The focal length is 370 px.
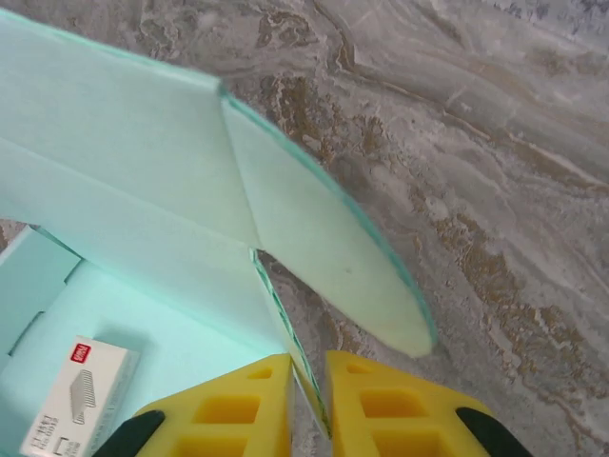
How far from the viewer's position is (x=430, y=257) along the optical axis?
0.720 ft

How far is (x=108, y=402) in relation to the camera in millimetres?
177

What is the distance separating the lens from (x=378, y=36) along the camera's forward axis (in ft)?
0.982

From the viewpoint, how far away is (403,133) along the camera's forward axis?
0.846 feet

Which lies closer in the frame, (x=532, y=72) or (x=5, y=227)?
(x=5, y=227)

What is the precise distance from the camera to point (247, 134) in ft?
0.171

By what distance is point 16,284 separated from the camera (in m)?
0.187

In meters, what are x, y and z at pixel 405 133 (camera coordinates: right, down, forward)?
(0.070, -0.066, 0.258)

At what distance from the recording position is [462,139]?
254 millimetres

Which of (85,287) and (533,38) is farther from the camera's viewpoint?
(533,38)

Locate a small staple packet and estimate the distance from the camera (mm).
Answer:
(71, 395), 176 mm

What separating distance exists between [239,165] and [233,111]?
1.0 centimetres

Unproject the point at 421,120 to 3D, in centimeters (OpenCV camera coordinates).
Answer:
(8.2, -7.7, 26.2)

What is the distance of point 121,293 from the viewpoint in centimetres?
20.7

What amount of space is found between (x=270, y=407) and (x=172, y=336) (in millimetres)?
149

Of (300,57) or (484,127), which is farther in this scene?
(300,57)

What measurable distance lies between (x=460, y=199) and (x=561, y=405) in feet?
0.401

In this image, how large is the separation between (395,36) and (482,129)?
0.109m
